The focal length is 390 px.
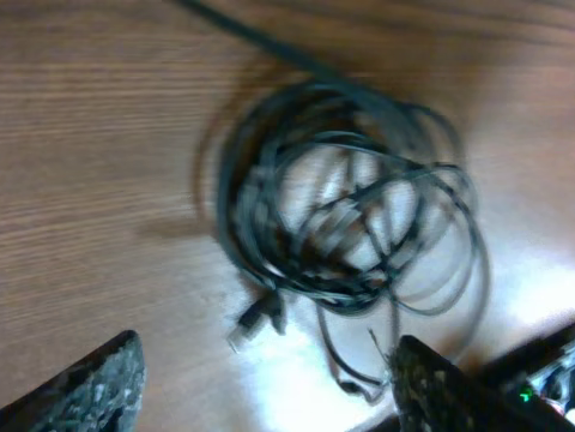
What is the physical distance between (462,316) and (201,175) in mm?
272

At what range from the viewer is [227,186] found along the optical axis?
0.164 meters

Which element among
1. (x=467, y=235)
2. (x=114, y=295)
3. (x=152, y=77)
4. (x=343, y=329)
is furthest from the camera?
(x=467, y=235)

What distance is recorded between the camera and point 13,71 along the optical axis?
11.2cm

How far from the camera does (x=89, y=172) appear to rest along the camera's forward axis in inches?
5.30

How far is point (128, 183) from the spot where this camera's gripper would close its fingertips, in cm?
8.7

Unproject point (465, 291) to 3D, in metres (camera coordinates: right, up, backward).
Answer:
(0.141, -0.059, -0.311)

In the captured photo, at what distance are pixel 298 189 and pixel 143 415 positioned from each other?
5.62 inches

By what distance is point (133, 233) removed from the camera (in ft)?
0.501

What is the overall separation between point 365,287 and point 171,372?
117mm

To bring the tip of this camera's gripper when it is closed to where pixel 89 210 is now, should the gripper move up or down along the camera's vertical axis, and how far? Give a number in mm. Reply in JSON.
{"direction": "up", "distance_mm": 36}

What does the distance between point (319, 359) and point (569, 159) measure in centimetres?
24.3

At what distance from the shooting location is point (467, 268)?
11.69 inches

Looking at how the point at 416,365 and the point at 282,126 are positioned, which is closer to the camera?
the point at 416,365

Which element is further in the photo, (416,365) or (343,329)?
(343,329)

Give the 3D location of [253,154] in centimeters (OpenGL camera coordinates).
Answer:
(-1.4, 2.6, -16.4)

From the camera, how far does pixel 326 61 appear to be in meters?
0.162

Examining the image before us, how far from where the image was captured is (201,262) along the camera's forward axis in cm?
17.5

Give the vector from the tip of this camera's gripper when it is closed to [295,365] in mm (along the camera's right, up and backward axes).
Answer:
(8, -60, -149)

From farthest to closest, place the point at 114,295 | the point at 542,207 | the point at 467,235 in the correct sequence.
the point at 542,207 → the point at 467,235 → the point at 114,295

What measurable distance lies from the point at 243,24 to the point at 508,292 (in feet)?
1.092

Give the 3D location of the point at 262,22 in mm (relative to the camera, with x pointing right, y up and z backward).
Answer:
(-9, 71, -142)

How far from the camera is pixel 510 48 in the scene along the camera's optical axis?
213 millimetres

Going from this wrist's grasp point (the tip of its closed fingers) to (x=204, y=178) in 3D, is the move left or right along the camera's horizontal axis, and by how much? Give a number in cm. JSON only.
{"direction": "left", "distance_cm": 3.1}

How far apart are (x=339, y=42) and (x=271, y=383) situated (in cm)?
19.5

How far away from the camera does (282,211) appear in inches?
7.27

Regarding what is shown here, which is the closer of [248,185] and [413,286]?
[248,185]
